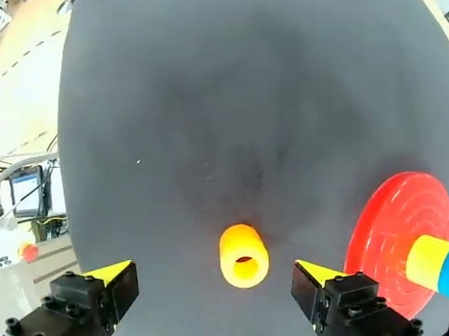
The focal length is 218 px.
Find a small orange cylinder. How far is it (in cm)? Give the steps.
Location: (245, 254)
Edge pixels: (220, 256), (268, 256)
Span in the image = 268 - 220 = 48 px
True span ~ 2.6 cm
Distance from the camera = focal length * true span / span in the image = 218 * 2.6 / 48 = 11.8 cm
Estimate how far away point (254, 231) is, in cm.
15.7
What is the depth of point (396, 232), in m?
0.138
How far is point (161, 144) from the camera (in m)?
0.168
